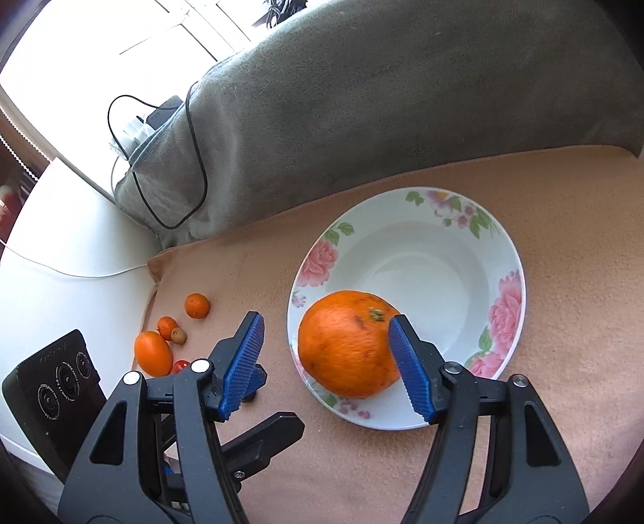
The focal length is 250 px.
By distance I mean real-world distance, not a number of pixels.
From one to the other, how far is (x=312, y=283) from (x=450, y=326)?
11.7 centimetres

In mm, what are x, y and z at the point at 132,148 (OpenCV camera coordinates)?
(-280, -154, 258)

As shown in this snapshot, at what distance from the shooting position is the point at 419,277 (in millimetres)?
180

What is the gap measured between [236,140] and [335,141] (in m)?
0.091

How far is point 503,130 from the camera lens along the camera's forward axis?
5.96 inches

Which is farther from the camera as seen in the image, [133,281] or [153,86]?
[153,86]

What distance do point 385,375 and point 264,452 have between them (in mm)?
73

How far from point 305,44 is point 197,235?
35.7 cm

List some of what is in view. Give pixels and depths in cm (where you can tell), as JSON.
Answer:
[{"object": "black cable", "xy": [205, 179]}, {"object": "flowered white plate", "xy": [435, 210], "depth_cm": 17.8}, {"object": "small brown fruit", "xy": [178, 335], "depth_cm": 30.6}, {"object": "big orange", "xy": [346, 343], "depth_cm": 12.0}]

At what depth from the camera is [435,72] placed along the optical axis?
0.127 m

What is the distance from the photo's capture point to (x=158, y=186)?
0.892 ft

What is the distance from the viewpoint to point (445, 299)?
160mm

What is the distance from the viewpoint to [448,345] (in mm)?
141

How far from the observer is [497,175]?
0.173 m

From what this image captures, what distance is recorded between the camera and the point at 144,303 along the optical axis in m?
0.429

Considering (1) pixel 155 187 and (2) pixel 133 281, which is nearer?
(1) pixel 155 187

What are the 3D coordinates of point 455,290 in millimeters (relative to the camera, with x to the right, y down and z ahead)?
(93, 25, 157)
